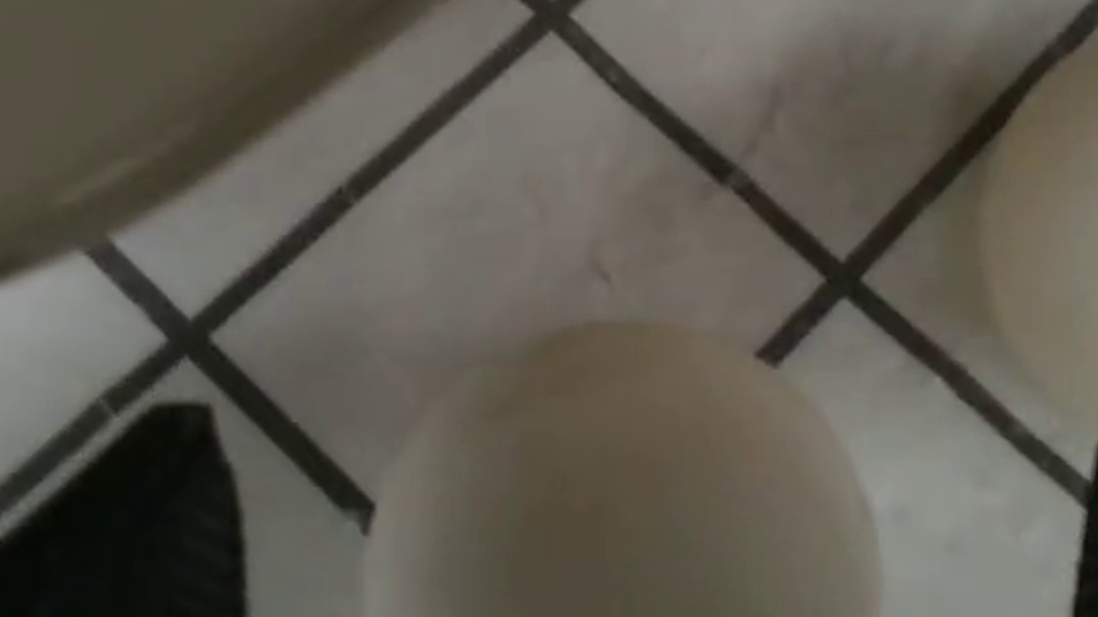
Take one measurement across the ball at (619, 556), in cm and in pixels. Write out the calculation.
Physical size ≈ 3.8 cm
Opposite edges: (366, 556), (877, 556)
Size in pixels = 877 − 366 = 511 px
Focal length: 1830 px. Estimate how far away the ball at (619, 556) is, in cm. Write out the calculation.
Distance = focal length × physical size / size in pixels = 1830 × 3.8 / 511 = 13.6 cm
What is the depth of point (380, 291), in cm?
16.9
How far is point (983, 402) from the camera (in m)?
0.170
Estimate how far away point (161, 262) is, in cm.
16.6
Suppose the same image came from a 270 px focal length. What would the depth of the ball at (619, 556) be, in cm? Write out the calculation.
Distance = focal length × physical size / size in pixels = 270 × 3.8 / 511 = 2.0 cm
